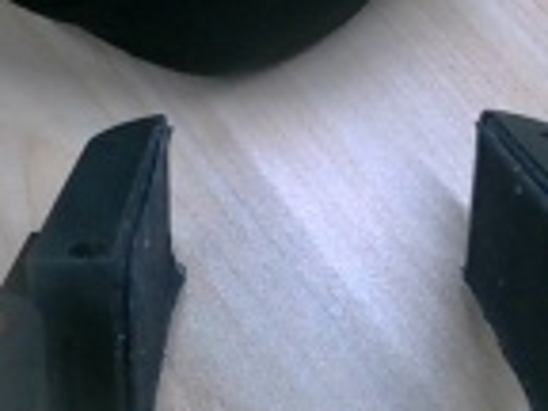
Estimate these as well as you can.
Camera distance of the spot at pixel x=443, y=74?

The spot at pixel x=443, y=74 lies at roughly 12.6 centimetres from the camera.

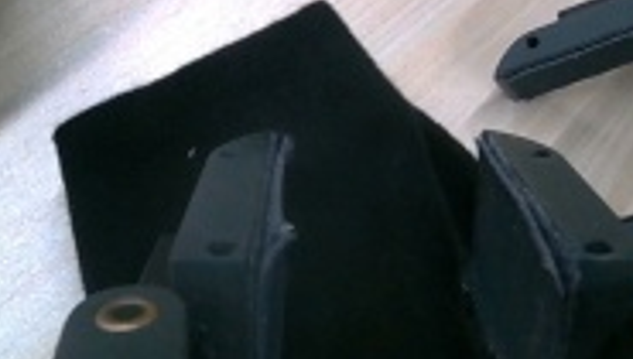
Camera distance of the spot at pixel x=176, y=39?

The spot at pixel x=176, y=39 lies at roughly 17.4 centimetres from the camera.

